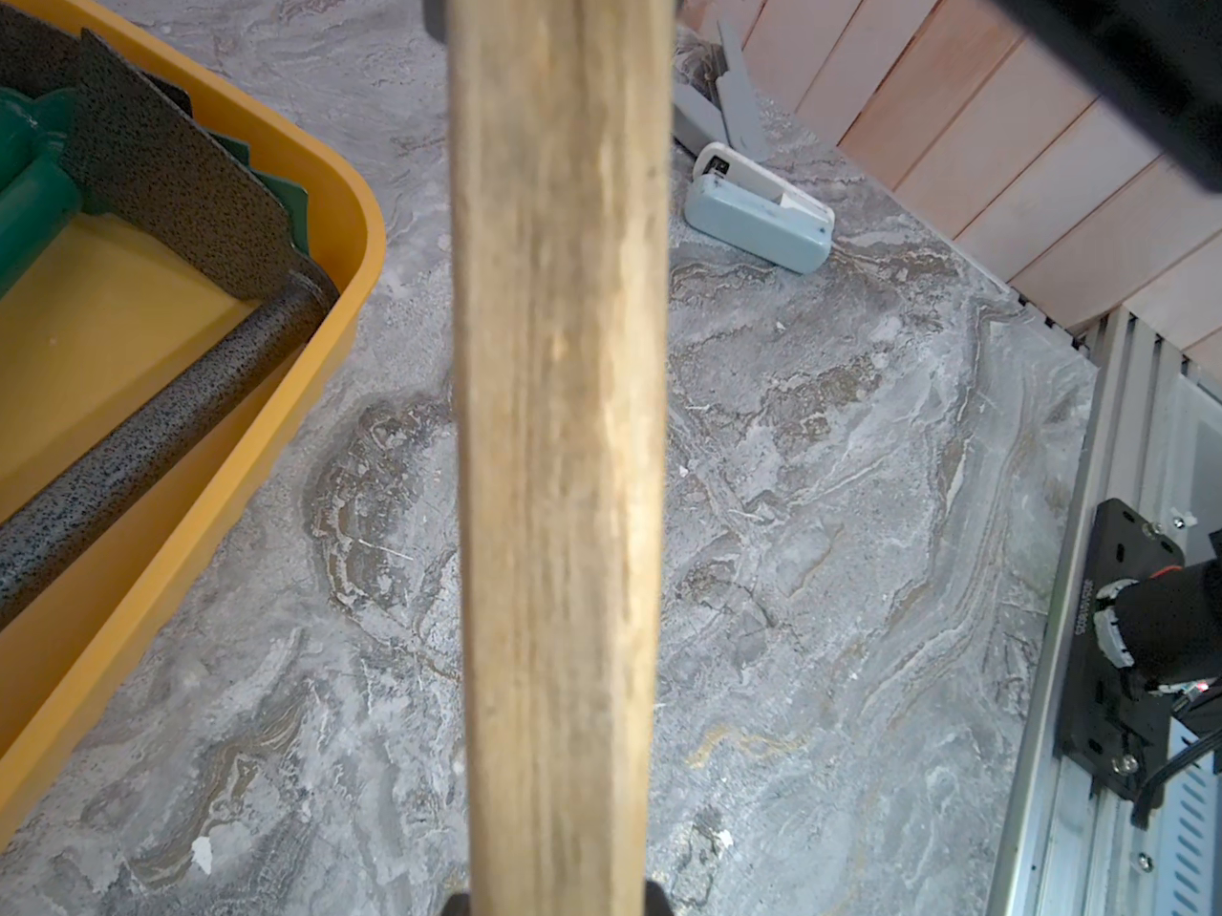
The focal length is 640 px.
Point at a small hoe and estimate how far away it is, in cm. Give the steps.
Pixel: (555, 460)
Edges: (460, 536), (662, 536)
Span in the image = 662 - 460 = 202 px
Physical span ≈ 2.0 cm
Distance = focal length * physical span / span in the image = 640 * 2.0 / 202 = 6.3 cm
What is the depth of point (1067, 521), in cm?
44.6
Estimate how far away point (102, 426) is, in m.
0.280
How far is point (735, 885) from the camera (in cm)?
29.7
